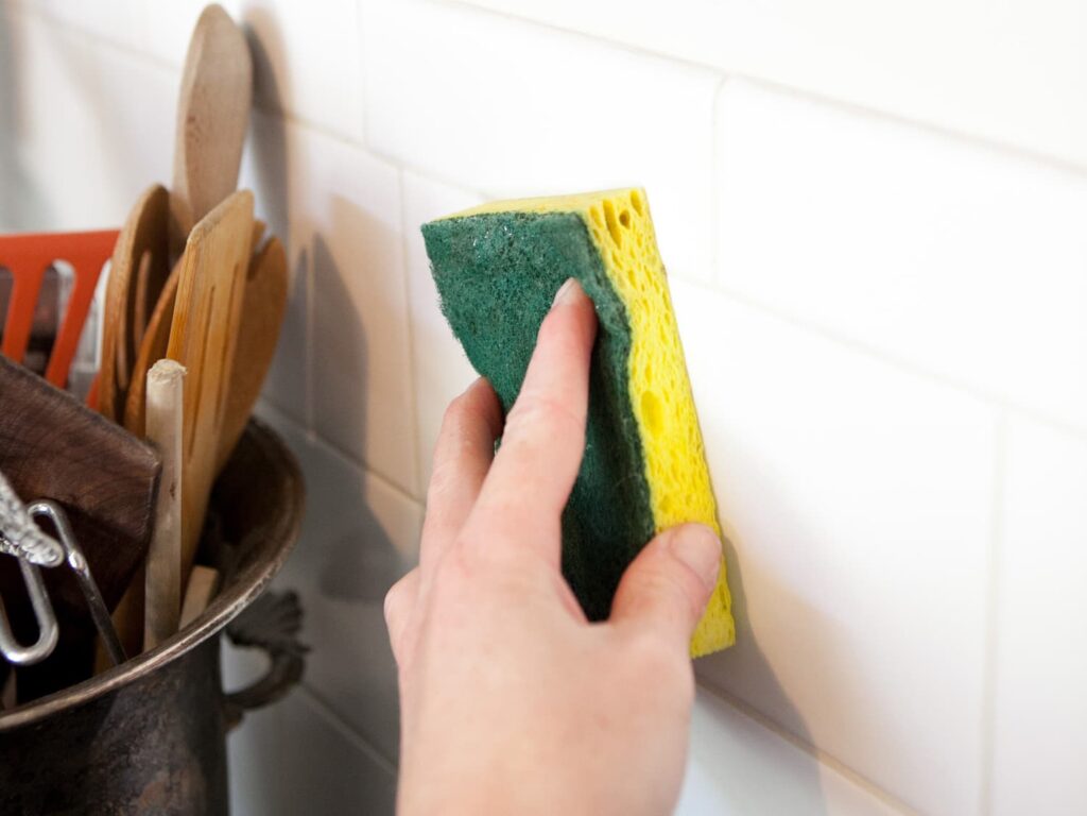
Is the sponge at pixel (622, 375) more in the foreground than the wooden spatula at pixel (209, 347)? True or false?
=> True
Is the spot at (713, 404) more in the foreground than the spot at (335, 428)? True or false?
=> True
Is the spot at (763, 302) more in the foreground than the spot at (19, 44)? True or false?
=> True
